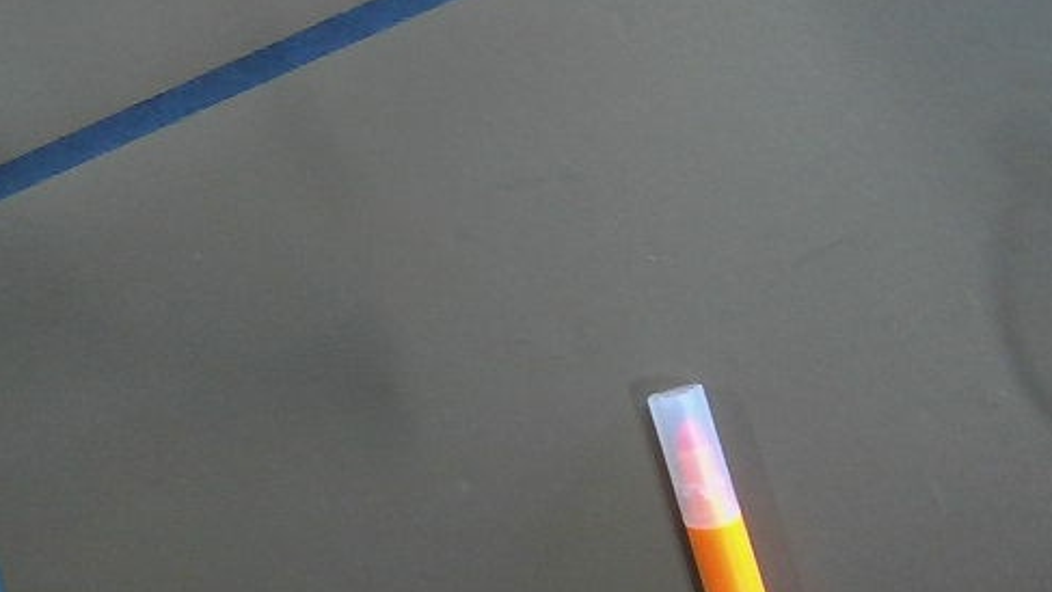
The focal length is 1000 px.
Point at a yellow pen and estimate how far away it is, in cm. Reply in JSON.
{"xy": [731, 580], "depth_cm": 27.5}
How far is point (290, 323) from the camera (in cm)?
29.6
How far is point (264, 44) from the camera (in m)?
0.303
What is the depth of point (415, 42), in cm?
29.9
